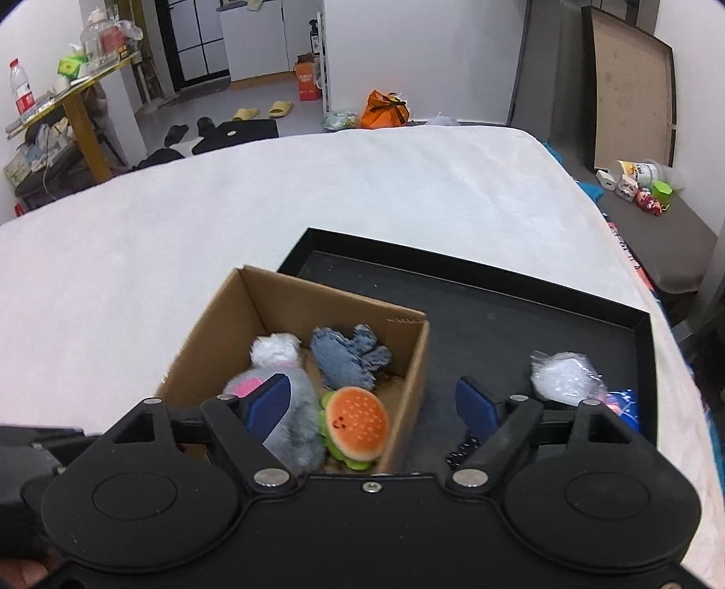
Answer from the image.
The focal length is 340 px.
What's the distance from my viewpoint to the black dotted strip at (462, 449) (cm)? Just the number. 24.6
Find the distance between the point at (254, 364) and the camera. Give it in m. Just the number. 0.251
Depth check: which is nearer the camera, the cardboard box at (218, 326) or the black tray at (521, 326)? cardboard box
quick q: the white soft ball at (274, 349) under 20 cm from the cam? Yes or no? no
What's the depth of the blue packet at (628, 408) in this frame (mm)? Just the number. 234
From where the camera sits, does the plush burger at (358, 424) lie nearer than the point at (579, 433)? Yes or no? no
